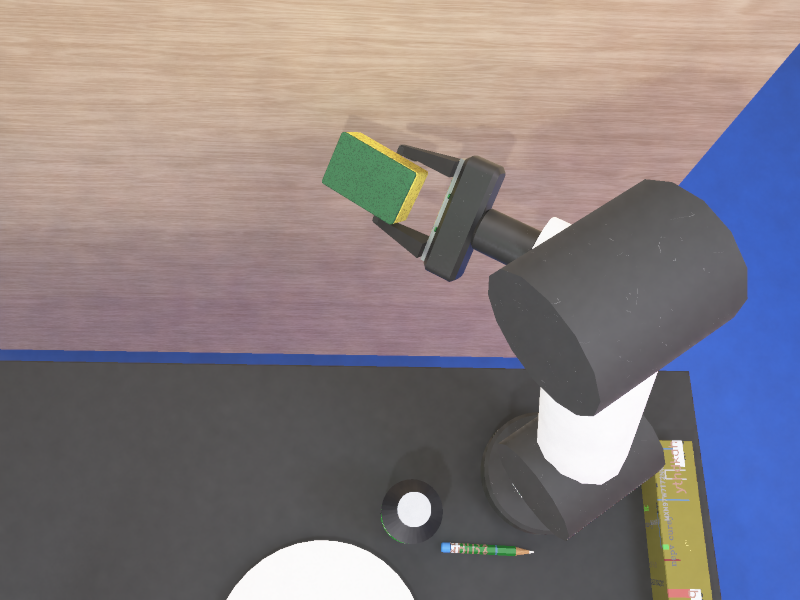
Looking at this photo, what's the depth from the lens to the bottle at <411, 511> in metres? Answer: 0.591 metres
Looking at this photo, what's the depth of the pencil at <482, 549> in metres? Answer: 0.704 metres
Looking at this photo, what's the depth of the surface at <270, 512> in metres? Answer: 0.719 metres
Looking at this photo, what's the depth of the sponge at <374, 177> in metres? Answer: 0.635 metres
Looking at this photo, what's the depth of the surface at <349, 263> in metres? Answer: 1.101 metres
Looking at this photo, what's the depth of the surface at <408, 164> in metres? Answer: 0.638 metres
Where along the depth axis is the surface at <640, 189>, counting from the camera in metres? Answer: 0.379 metres
